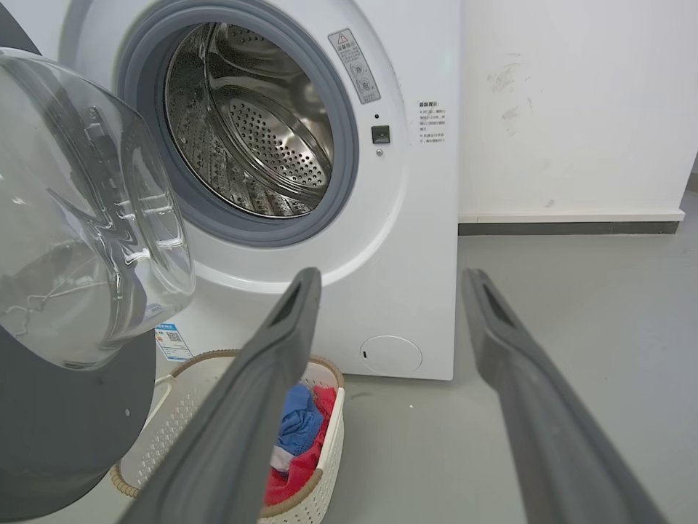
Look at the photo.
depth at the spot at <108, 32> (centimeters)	46.1
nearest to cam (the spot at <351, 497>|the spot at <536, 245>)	spot at <351, 497>
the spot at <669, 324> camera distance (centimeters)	71.2
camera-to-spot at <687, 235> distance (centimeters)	95.4
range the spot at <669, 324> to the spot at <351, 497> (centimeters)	75.1
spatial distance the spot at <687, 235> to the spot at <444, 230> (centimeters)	99.4
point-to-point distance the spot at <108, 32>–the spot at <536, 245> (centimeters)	105.5
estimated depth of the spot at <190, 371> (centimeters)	63.2
